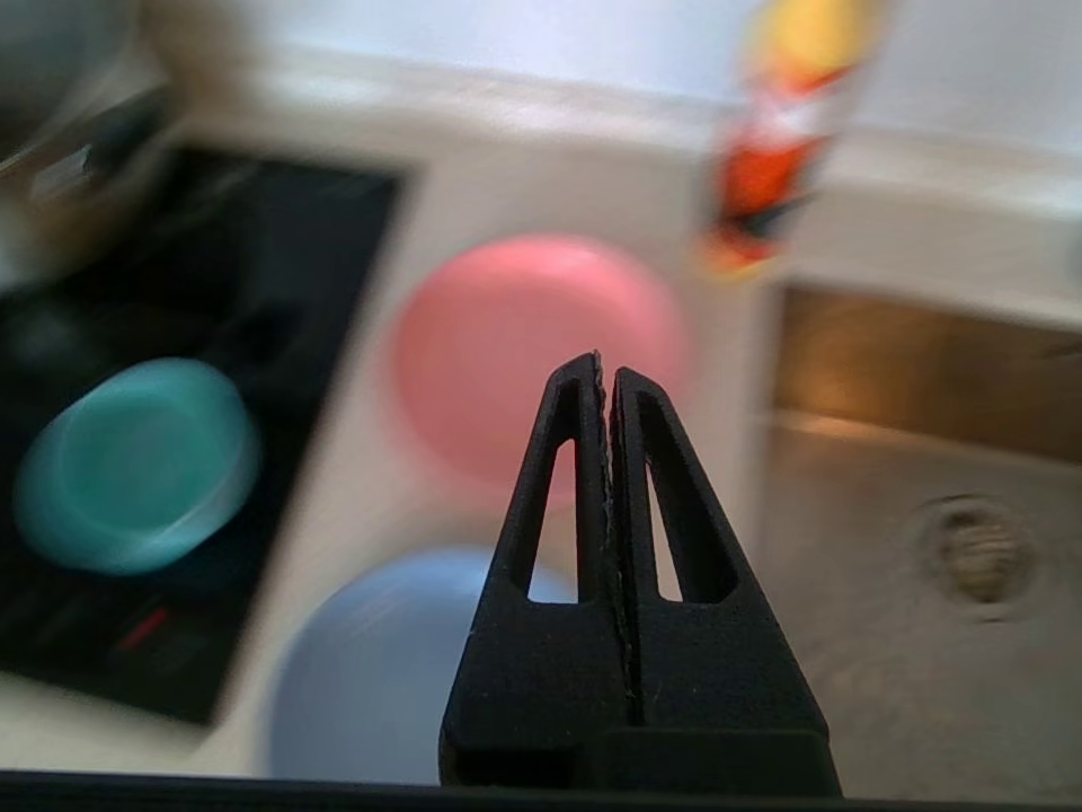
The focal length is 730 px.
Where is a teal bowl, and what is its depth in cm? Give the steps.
Location: (142, 464)
Endpoints: (35, 550), (239, 397)
Size in the image = √((239 - 35)² + (550 - 397)²) = 255 px
Actual size ≈ 16.2 cm
Distance from the camera = focal length · actual size / size in the image = 730 · 16.2 / 255 = 46.4 cm
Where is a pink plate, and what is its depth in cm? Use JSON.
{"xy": [542, 297], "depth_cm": 54.0}
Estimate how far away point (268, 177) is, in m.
0.60
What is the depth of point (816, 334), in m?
0.60
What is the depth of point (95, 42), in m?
0.50
